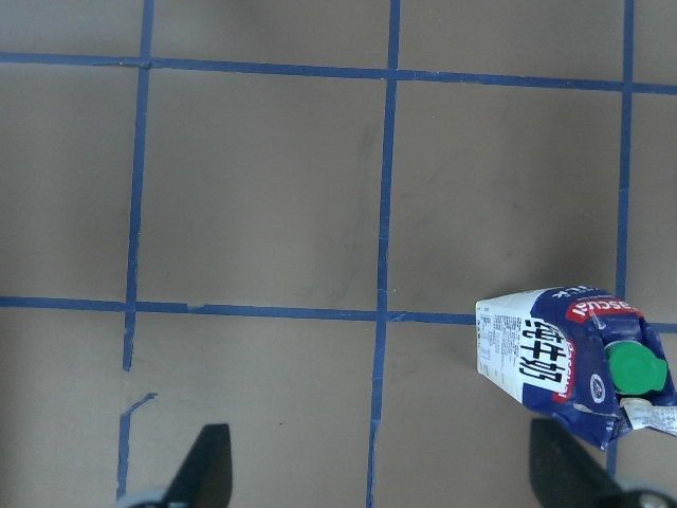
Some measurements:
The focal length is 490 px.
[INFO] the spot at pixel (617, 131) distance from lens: 19.2 inches
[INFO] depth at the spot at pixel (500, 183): 19.2 inches
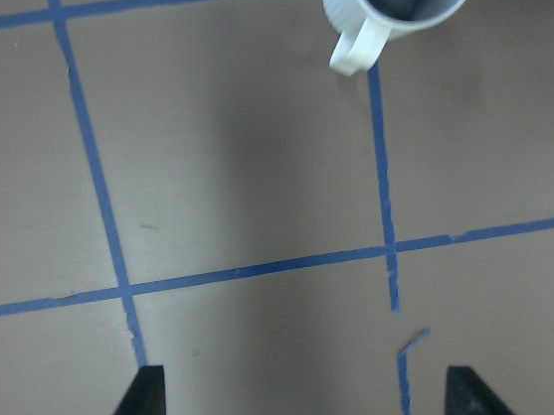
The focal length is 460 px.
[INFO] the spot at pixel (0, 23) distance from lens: 14.1 inches
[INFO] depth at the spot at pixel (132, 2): 14.3 inches
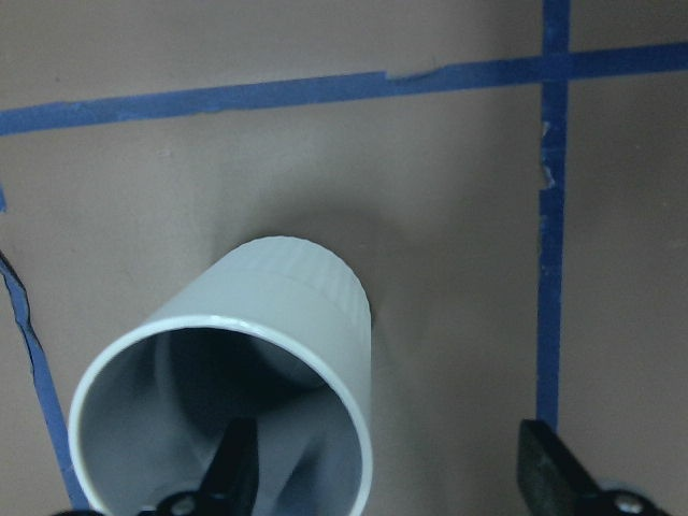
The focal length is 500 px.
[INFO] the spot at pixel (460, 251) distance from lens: 8.4 inches
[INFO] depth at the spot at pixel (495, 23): 7.4 inches
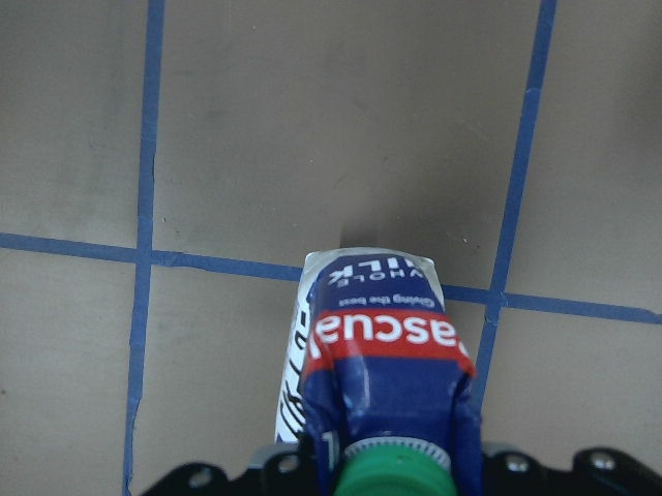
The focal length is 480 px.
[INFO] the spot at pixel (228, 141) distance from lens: 12.1 inches
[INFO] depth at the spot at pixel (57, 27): 11.6 inches
